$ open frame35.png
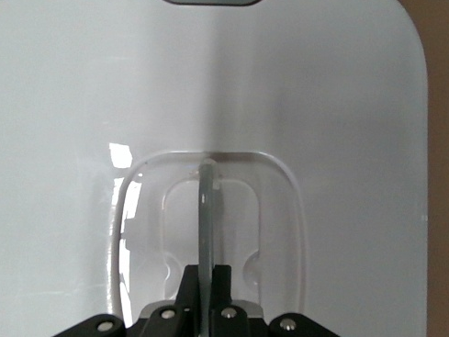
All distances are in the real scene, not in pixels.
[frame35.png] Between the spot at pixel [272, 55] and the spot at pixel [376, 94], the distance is 6.3 cm.
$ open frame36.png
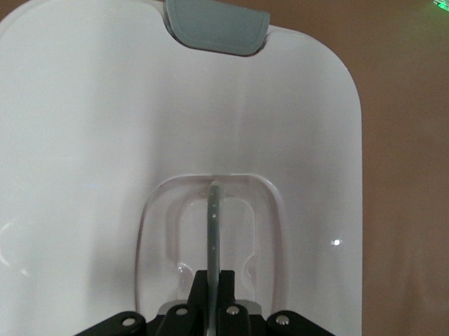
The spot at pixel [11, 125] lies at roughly 16.0 cm from the camera.
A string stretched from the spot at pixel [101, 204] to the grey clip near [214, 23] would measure 13.5 cm.
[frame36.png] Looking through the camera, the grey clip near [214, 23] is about 19.6 cm away.
